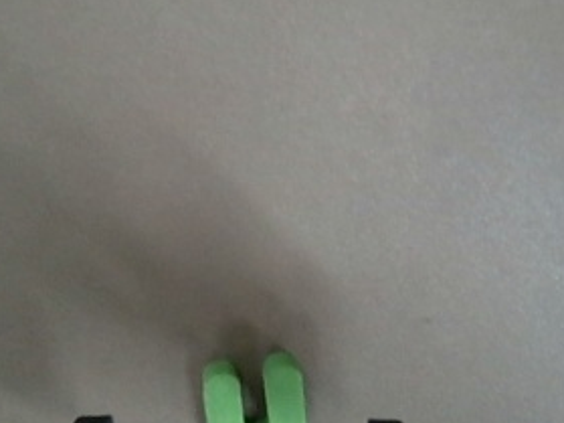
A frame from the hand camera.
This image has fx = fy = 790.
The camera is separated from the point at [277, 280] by 18.4 centimeters.
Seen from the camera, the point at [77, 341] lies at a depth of 18.1 centimeters.
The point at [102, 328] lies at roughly 18.1 centimeters from the camera.
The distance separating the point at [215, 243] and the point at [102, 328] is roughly 3.3 centimeters.
